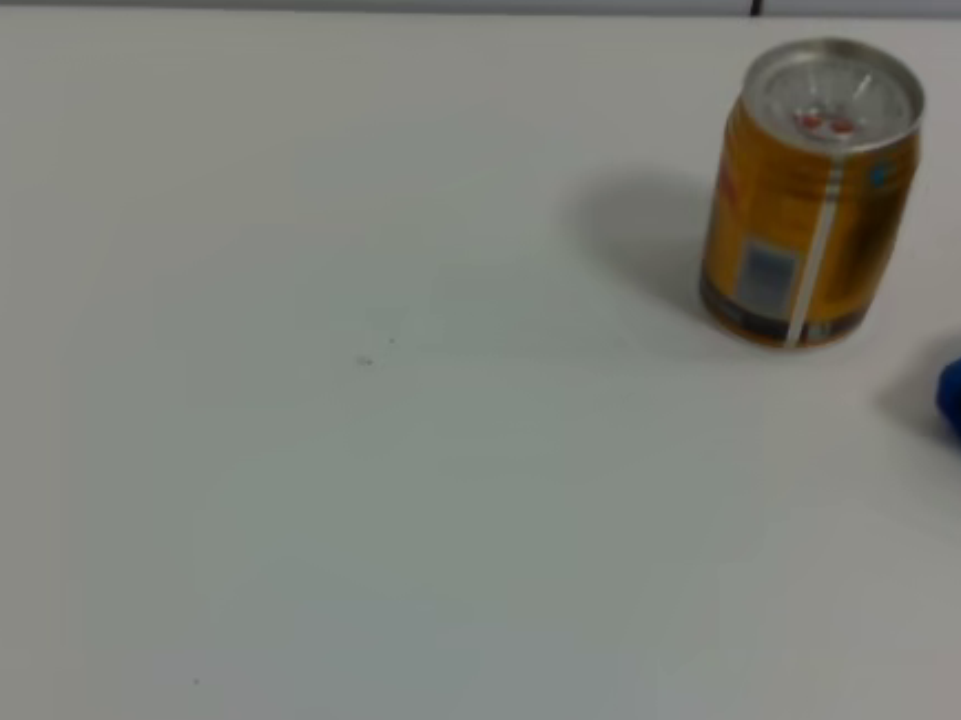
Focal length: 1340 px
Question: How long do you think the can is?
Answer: roughly 10.9cm

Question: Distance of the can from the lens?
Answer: roughly 44.9cm

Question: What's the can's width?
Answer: roughly 6.4cm

